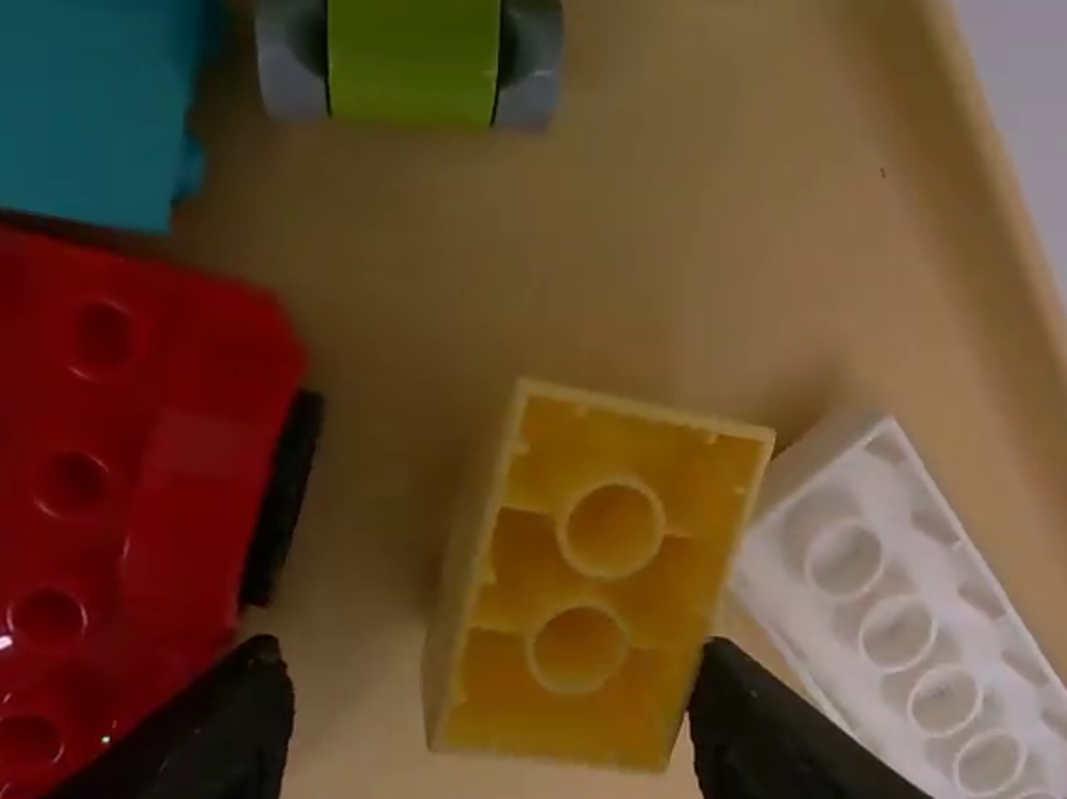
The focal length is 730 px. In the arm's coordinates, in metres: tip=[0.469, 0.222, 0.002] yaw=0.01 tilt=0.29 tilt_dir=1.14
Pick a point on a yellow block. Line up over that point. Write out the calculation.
Yellow block: pixel (594, 537)
Spot straight below the gripper: (487, 678)
Gap right in the picture ~ 0.012 m
Gap up in the picture ~ 0.021 m
Picture right, in the arm's axes = (cos(yaw), sin(yaw)) = (cos(0.01), sin(0.01)) = (1.000, 0.010)
Picture up, in the arm's axes = (-sin(yaw), cos(yaw)) = (-0.010, 1.000)
Move = gap right * picture right + gap up * picture up = 0.012 * (1.000, 0.010) + 0.021 * (-0.010, 1.000) = (0.012, 0.021) m
New position = tip + move = (0.469, 0.222) + (0.012, 0.021) = (0.481, 0.243) m
Distance to move = sqrt(0.012**2 + 0.021**2) = 0.024 m
Lined up before moving (within 0.02 m)? 0.024 >= 0.02, so no
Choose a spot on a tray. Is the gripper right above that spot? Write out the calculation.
Tray: pixel (760, 227)
Spot straight below the gripper: (487, 678)
Gap right in the picture ~ 0.042 m
Gap up in the picture ~ 0.059 m
Picture right, in the arm's axes = (cos(yaw), sin(yaw)) = (cos(0.01), sin(0.01)) = (1.000, 0.010)
Picture up, in the arm's axes = (-sin(yaw), cos(yaw)) = (-0.010, 1.000)
Move = gap right * picture right + gap up * picture up = 0.042 * (1.000, 0.010) + 0.059 * (-0.010, 1.000) = (0.041, 0.059) m
New position = tip + move = (0.469, 0.222) + (0.041, 0.059) = (0.510, 0.281) m
Distance to move = sqrt(0.041**2 + 0.059**2) = 0.072 m
Lined up (within 0.02 m)? 0.072 >= 0.02, so no
